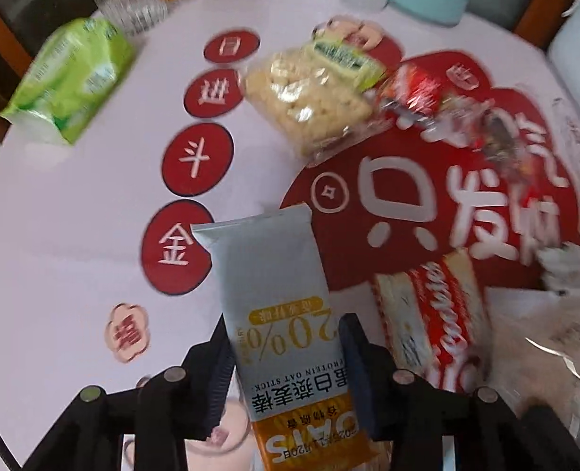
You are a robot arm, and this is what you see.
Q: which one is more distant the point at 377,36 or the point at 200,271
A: the point at 377,36
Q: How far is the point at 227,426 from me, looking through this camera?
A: 5.8 inches
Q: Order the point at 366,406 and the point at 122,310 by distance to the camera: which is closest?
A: the point at 366,406
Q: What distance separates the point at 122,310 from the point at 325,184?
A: 6.4 inches
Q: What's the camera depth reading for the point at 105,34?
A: 7.5 inches
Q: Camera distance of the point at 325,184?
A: 7.6 inches
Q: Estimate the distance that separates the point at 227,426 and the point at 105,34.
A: 13.8 inches
